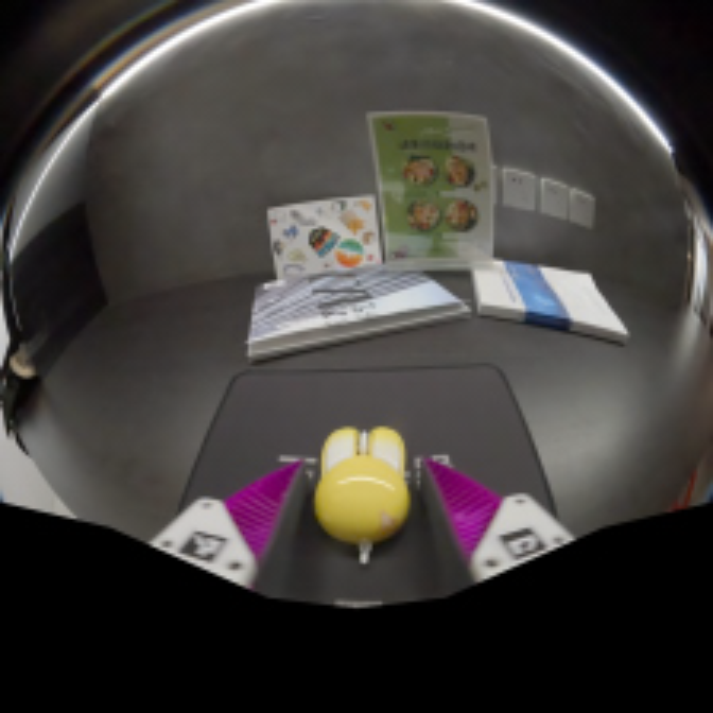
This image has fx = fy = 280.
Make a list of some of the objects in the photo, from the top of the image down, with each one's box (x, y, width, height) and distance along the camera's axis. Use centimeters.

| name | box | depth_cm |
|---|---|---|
| green sign | [369, 111, 124, 160] | 38.7 |
| white wall socket | [503, 169, 35, 41] | 43.7 |
| white wall socket | [541, 178, 29, 42] | 42.4 |
| white patterned card | [267, 197, 115, 83] | 50.6 |
| white and blue book | [474, 261, 156, 83] | 37.0 |
| striped book | [248, 267, 223, 93] | 38.9 |
| black mouse pad | [181, 366, 373, 239] | 23.4 |
| yellow computer mouse | [315, 427, 96, 133] | 14.2 |

